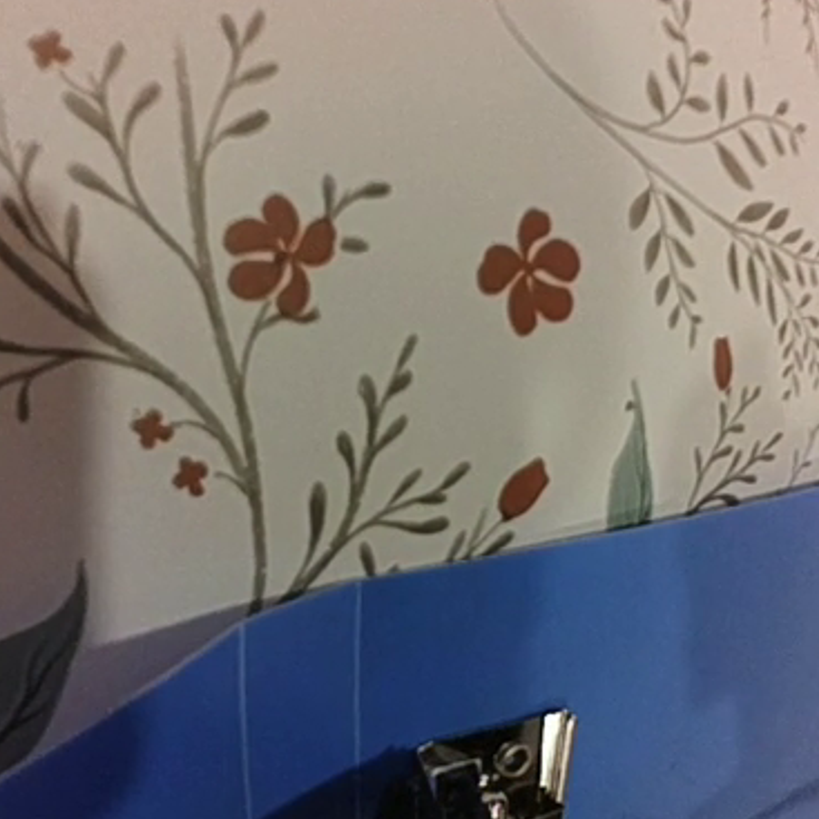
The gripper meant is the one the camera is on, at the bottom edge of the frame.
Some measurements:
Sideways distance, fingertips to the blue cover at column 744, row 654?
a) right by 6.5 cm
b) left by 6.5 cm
a

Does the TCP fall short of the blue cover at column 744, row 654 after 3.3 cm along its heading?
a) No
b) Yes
b

